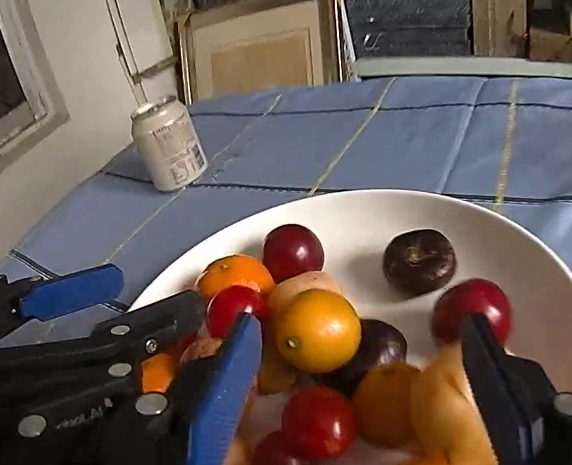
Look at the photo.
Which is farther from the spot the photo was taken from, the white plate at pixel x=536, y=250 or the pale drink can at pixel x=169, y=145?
The pale drink can sits farther back.
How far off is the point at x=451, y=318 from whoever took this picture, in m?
Its depth is about 0.18m.
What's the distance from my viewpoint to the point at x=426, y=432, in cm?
13cm.
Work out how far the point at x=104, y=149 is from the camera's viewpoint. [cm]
The depth is 139cm.
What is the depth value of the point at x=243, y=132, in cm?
Looks like 52cm.
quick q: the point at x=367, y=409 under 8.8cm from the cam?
No
